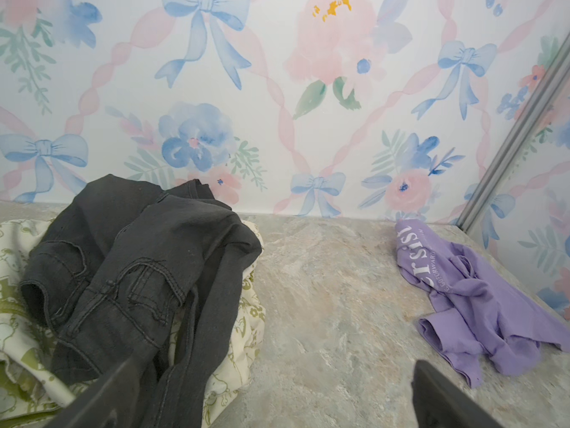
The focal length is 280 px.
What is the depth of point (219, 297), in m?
0.316
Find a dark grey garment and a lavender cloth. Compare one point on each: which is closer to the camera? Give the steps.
Dark grey garment: at (111, 277), depth ≈ 30.0 cm
Lavender cloth: at (486, 319), depth ≈ 46.5 cm
Depths: 30.0 < 46.5
Answer: dark grey garment
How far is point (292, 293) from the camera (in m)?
0.493
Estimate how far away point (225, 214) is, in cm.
43.5
